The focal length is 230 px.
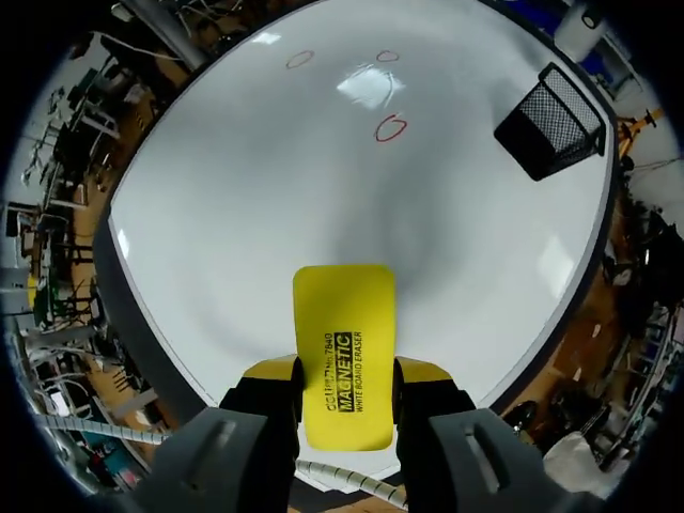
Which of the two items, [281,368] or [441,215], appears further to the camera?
[441,215]

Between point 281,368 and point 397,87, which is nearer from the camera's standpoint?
point 281,368

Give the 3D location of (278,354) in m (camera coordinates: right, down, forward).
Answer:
(-0.063, 0.085, 0.187)

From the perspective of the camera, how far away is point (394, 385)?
86mm

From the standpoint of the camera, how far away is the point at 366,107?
18.2 cm

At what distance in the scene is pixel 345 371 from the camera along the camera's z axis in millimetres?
91

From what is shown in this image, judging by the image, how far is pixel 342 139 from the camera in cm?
18.4

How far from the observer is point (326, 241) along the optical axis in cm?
18.4

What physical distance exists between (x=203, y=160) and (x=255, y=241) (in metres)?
0.125

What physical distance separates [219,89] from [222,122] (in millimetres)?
75

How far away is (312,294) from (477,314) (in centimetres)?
15.2

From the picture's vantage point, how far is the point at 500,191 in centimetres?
16.9

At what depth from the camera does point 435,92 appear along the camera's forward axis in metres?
0.175

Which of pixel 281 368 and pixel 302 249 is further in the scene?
pixel 302 249

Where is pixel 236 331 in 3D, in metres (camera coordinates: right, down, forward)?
(-0.107, 0.068, 0.192)

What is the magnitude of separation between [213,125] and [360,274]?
0.259 m

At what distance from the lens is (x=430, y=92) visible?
0.176 meters
